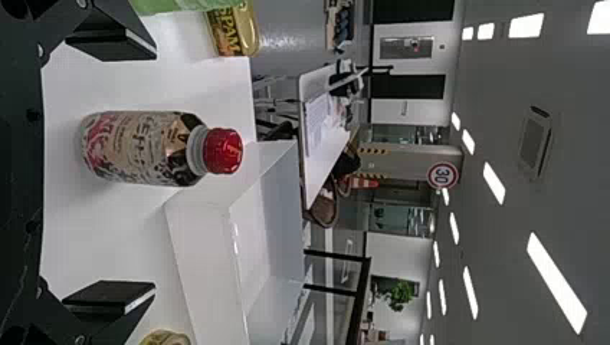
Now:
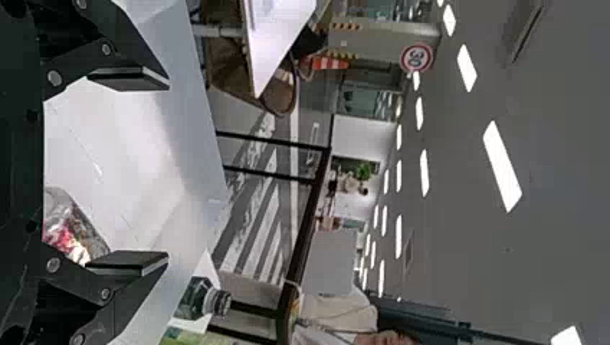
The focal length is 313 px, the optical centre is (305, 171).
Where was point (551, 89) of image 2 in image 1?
[584, 199]
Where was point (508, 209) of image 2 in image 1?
[576, 328]
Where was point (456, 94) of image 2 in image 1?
[489, 208]
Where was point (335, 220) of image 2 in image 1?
[381, 334]
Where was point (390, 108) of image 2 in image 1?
[423, 224]
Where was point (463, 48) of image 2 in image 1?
[487, 164]
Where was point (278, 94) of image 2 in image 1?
[322, 208]
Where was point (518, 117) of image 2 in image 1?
[558, 227]
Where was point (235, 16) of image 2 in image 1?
hidden
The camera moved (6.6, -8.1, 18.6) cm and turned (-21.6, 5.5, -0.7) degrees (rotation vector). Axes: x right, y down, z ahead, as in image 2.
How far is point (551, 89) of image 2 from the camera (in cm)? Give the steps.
Match in image 1: (584, 199)
Lens distortion: small
With the camera's turn undone = (584, 199) rotated by (21.6, -5.5, 0.7) degrees = (543, 84)
Disparity in x = 543 - 551 = -8 px, too small to triangulate
Depth by eye ≈ 278.3 cm
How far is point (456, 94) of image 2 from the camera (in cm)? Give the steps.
Match in image 1: (489, 208)
Lens distortion: small
With the camera's turn undone = (489, 208) rotated by (21.6, -5.5, 0.7) degrees = (455, 91)
Disparity in y = 91 - 94 = -3 px, too small to triangulate
Depth by eye ≈ 551.0 cm
